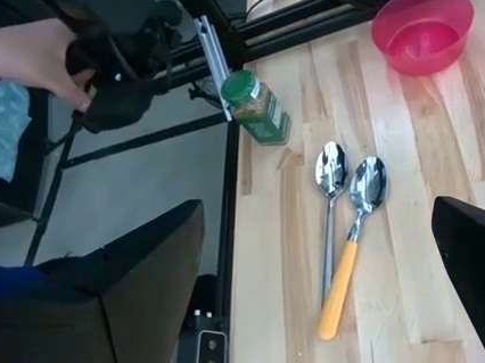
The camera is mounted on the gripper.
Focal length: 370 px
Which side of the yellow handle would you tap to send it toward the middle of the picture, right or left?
right

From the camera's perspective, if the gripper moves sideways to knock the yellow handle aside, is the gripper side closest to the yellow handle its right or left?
right

